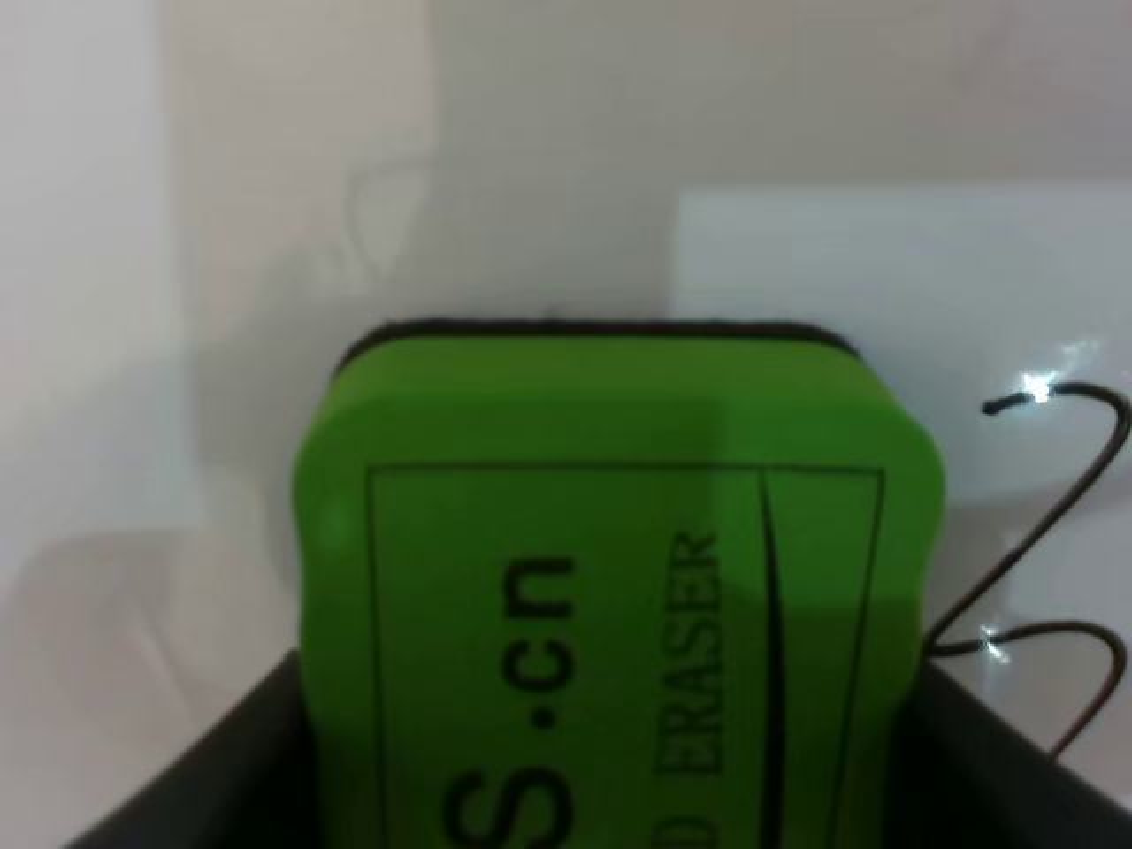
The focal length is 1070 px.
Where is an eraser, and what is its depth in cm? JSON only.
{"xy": [621, 602], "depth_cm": 9.4}
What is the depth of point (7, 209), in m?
0.105
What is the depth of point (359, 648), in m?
0.094
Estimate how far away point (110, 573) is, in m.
0.124
